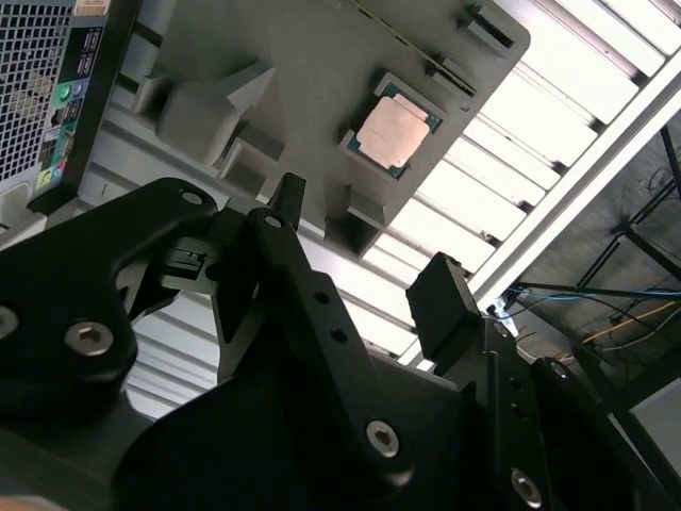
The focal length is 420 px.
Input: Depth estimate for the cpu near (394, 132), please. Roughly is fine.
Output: 30 centimetres
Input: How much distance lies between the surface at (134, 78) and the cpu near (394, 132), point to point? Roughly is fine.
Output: 20 centimetres
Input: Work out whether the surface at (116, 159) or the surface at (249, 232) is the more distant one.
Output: the surface at (116, 159)
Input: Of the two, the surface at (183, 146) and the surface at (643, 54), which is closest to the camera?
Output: the surface at (183, 146)
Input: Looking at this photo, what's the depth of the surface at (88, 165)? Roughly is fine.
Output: 34 centimetres
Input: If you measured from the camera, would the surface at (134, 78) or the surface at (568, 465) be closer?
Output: the surface at (568, 465)
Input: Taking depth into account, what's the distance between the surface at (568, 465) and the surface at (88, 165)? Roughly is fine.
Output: 38 centimetres
